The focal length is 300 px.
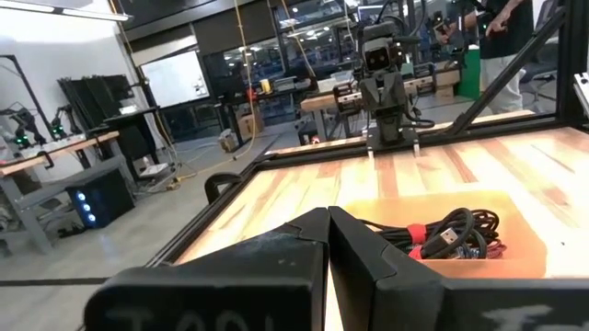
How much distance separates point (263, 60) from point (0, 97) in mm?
3211

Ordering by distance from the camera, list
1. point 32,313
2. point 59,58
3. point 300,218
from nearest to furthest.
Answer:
point 300,218 < point 32,313 < point 59,58

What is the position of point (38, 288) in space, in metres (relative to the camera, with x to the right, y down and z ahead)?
(-1.996, 0.922, 2.272)

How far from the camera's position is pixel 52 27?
151.55 inches

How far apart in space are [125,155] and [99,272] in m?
1.891

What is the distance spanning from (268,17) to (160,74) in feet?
6.268

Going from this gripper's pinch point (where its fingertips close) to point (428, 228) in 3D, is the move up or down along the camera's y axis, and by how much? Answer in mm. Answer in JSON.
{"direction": "down", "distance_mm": 49}

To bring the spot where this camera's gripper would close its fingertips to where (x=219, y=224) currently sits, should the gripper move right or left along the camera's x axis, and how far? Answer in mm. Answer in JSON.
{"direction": "left", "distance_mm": 162}

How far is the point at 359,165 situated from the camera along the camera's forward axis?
0.701 metres

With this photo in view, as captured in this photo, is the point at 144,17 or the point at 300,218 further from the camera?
the point at 144,17

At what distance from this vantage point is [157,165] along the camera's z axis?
4.428 meters

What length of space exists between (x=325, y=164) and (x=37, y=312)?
238.8 cm

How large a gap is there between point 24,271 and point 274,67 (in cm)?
377.4

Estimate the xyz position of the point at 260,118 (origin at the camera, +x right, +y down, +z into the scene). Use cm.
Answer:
(-62.1, -85.7, 507.1)

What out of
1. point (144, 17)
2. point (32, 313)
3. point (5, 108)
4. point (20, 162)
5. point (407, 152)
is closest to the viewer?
point (407, 152)

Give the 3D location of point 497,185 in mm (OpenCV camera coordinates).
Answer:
(322, 27, 476)

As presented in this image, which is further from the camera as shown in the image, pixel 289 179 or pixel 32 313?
pixel 32 313

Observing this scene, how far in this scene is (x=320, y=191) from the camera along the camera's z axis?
0.617 meters

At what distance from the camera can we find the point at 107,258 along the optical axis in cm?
246.3

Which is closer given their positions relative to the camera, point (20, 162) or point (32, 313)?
point (32, 313)

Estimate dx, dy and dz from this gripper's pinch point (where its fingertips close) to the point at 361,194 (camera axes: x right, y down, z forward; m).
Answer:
(0.109, 0.030, 0.451)

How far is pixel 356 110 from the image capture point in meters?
0.607

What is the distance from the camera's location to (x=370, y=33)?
1.896ft

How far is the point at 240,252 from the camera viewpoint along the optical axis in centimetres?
6.1

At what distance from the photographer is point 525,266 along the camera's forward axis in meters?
0.238

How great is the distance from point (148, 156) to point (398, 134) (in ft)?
15.292

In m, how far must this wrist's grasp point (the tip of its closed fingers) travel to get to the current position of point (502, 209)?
0.304
